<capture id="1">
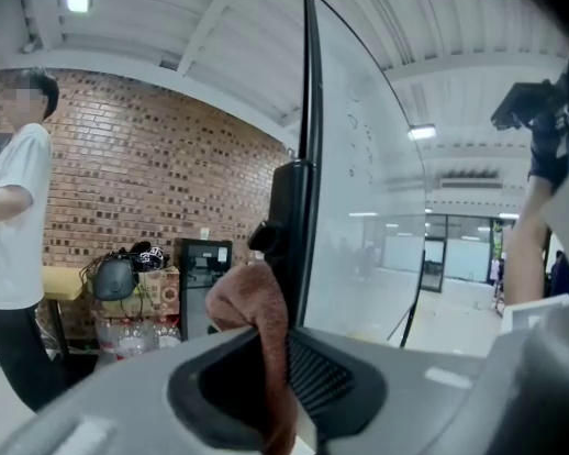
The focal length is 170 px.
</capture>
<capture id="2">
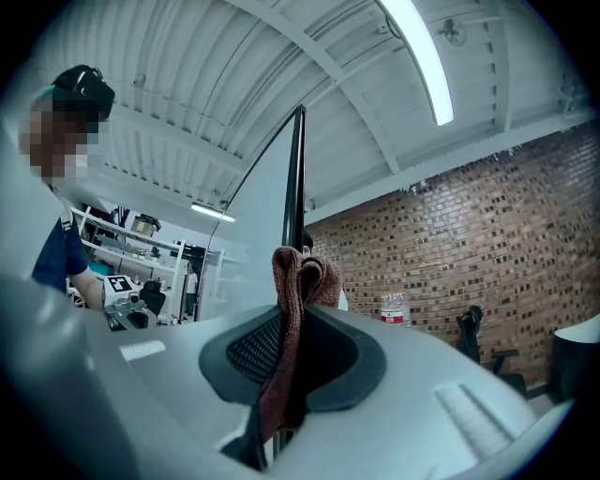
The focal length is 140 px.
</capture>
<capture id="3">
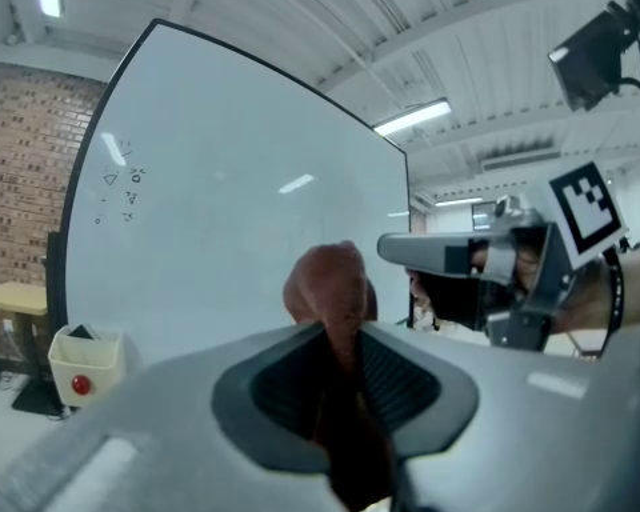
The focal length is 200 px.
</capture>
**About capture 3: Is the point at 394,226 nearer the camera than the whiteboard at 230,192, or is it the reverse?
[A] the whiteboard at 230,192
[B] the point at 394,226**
[A] the whiteboard at 230,192

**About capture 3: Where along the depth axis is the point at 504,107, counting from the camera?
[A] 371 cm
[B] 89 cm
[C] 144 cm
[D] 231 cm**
[C] 144 cm

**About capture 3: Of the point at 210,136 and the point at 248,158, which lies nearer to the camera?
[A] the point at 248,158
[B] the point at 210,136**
[B] the point at 210,136

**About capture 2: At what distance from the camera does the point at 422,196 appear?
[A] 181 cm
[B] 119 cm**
[B] 119 cm

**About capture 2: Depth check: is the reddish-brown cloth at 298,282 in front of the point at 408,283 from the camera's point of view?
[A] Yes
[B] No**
[A] Yes

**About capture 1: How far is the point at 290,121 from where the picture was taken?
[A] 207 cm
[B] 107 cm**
[A] 207 cm

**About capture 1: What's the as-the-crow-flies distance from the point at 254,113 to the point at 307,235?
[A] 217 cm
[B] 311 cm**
[A] 217 cm

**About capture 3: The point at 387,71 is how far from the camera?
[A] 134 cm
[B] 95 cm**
[A] 134 cm

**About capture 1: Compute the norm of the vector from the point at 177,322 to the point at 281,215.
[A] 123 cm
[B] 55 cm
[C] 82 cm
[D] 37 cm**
[A] 123 cm

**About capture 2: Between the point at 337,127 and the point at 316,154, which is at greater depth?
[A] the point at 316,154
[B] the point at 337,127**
[A] the point at 316,154

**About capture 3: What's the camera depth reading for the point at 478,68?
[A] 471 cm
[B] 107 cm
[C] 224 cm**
[B] 107 cm

